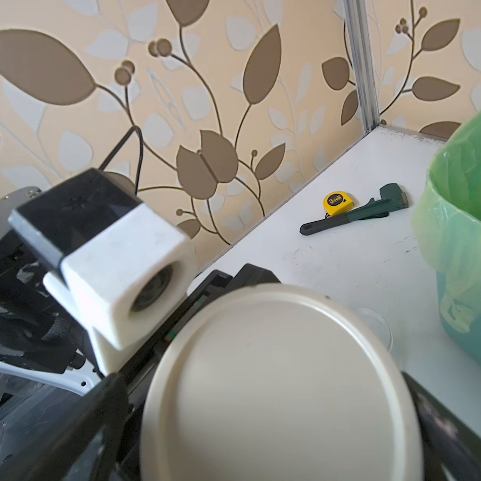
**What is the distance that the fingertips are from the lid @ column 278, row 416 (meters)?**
0.012 meters

